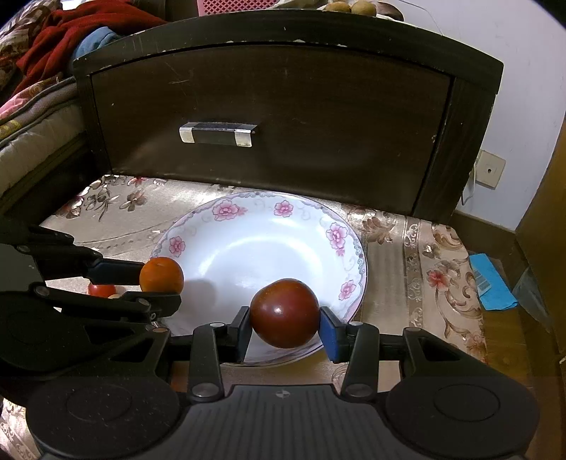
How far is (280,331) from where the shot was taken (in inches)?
4.83

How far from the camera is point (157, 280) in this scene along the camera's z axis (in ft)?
0.54

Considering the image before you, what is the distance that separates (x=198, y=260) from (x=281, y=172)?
130 mm

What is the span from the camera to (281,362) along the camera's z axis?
0.14m

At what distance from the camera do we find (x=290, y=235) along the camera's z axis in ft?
0.82

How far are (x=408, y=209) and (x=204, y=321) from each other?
23.3 cm

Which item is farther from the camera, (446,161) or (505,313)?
(505,313)

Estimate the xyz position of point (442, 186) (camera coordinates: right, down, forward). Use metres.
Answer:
(0.163, -0.065, 0.229)

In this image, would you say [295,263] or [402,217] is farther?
[402,217]

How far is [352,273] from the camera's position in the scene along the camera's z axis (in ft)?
0.65

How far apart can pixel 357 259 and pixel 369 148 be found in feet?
0.37

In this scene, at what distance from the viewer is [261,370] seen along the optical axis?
172mm

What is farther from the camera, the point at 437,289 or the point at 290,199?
the point at 290,199

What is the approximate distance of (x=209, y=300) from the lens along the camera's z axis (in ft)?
0.68

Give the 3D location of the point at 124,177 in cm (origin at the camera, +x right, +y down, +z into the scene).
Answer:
(-24.8, -11.1, 33.9)

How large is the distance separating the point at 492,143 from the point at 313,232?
58.9 centimetres

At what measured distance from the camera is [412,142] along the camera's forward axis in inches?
8.39

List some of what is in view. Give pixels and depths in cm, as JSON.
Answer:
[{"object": "dark red round fruit", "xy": [284, 316], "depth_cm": 12.2}, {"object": "blue packet", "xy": [491, 279], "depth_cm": 56.9}, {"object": "orange", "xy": [161, 275], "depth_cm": 16.5}]
